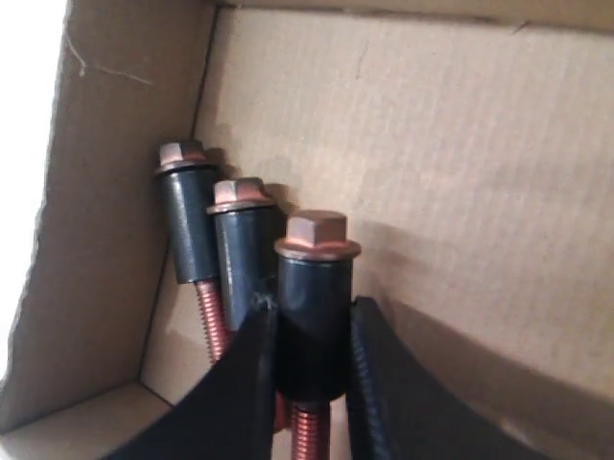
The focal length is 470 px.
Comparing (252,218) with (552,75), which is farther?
(252,218)

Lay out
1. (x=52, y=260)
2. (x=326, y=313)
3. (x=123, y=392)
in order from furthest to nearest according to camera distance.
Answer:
(x=123, y=392) → (x=52, y=260) → (x=326, y=313)

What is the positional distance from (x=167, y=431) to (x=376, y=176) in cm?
7.8

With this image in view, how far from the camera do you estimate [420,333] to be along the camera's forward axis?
0.119 meters

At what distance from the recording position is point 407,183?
0.395ft

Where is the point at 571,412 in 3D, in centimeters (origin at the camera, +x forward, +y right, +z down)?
(10.3, 5.7, 4.4)

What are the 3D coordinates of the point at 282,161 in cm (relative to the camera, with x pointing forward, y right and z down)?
(13.8, -0.8, -1.4)

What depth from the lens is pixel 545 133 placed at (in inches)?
4.17

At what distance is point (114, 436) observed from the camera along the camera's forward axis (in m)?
0.138

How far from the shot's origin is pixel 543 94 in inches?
4.18

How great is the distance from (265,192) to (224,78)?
4.1 cm

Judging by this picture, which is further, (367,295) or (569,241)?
(367,295)

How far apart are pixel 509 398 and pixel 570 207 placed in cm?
4.6

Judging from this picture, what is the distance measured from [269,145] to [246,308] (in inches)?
1.90

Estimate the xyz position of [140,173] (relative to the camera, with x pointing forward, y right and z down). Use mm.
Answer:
(136, -49, -10)

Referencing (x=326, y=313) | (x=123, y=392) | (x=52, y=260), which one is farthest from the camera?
(x=123, y=392)

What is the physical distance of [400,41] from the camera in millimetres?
121

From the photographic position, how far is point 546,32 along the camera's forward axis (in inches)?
4.18

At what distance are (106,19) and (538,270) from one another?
0.390ft

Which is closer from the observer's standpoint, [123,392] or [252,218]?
[252,218]

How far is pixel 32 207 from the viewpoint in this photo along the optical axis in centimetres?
11.7

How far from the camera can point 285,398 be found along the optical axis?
0.348ft
